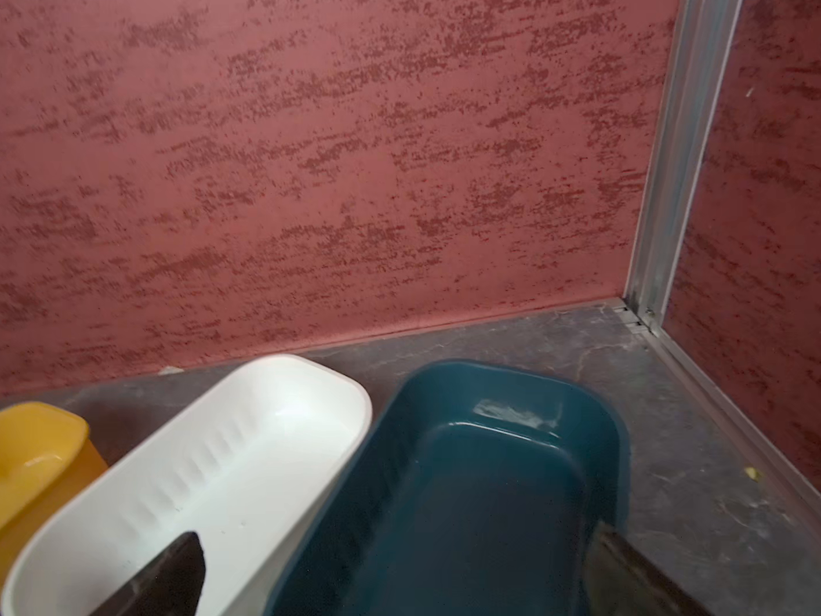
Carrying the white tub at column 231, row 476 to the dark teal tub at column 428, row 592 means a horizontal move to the right in the frame.
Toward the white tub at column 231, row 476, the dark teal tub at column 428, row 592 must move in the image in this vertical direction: up.
